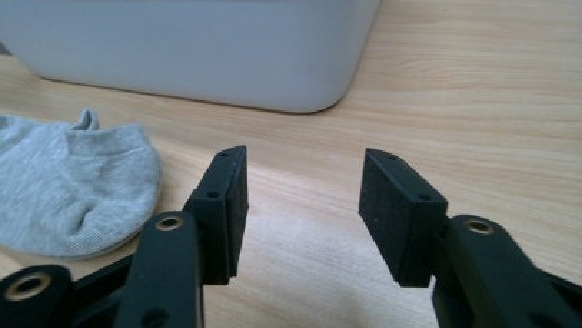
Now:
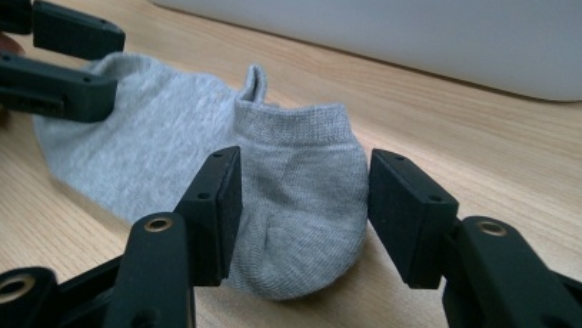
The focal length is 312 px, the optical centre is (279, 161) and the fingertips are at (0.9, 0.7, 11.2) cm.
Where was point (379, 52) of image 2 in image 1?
[194, 93]
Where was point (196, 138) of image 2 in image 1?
[47, 166]
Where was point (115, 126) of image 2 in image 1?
out of view
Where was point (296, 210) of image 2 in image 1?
[113, 199]
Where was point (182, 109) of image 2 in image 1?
[38, 149]
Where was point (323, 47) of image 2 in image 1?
[163, 96]
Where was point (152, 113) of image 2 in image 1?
[13, 155]
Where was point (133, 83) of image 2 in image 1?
out of view
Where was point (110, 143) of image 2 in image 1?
out of view
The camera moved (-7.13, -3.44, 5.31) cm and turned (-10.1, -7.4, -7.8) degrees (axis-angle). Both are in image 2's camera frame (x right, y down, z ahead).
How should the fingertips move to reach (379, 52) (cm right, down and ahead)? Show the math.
Same point in image 1: (194, 93)
Lens distortion: small
With the camera's turn undone = (194, 93) rotated by (10.1, 7.4, 7.8) degrees = (246, 26)
Parallax in x = 246 − 379 = -133 px
Pixels from centre = 246 − 279 = -33 px
Depth = (focal length × move right − pixels from centre × move ahead) ÷ parallax = (312 × (-7.13) − (-33) × 5.31) ÷ (-133) = (-2224.56 − (-175.23)) ÷ (-133) = -2049.33 ÷ (-133) = 15.4 cm
Right of the camera = (x − centre x) × depth ÷ focal length = (379 − 279) × 15.4 ÷ 312 = 4.9 cm
Down from the camera = (y − centre y) × depth ÷ focal length = (52 − 161) × 15.4 ÷ 312 = -5.4 cm
Offset = (right, down, depth) − fingertips = (4.9, -5.4, 15.4) − (0.9, 0.7, 11.2) = (4.0, -6.1, 4.2) cm
Would the fingertips close on that exact spot? no
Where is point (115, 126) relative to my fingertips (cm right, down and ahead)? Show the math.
Same point in image 1: out of view, so can't triangulate
Estimated depth ≈ 15.1 cm
Right of the camera = (x − centre x) × depth ÷ focal length = (115 − 279) × 15.1 ÷ 312 = -7.9 cm
Down from the camera = (y − centre y) × depth ÷ focal length = (126 − 161) × 15.1 ÷ 312 = -1.7 cm
Offset = (right, down, depth) − fingertips = (-7.9, -1.7, 15.1) − (0.9, 0.7, 11.2) = (-8.8, -2.4, 3.9) cm
Would the fingertips close on that exact spot? no
